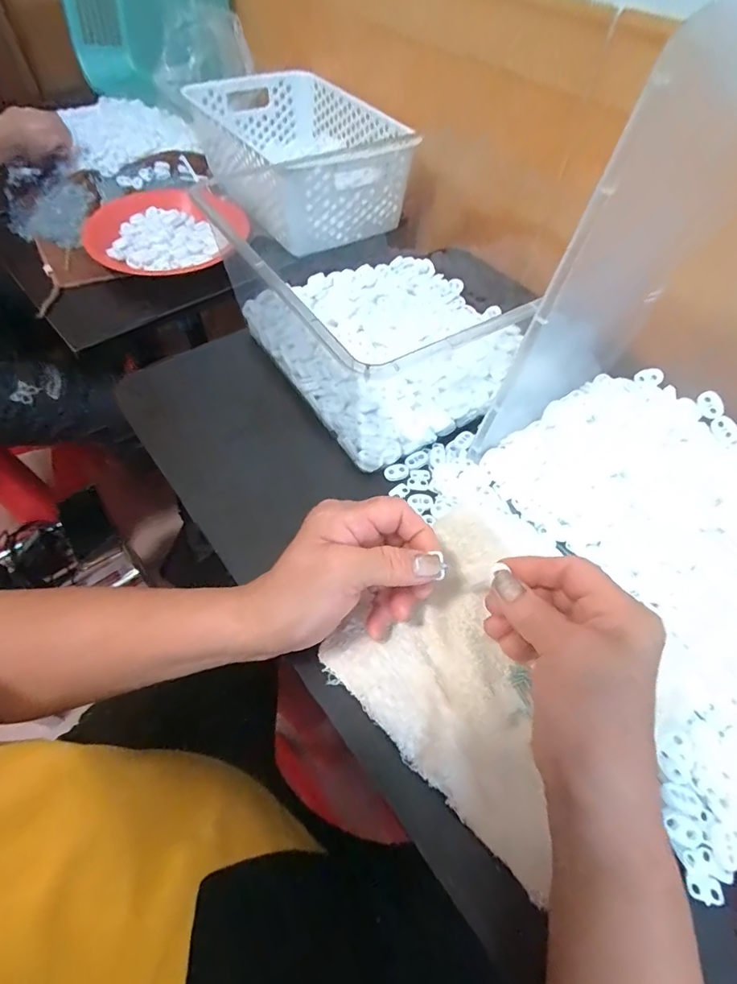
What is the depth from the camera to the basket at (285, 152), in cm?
64.8
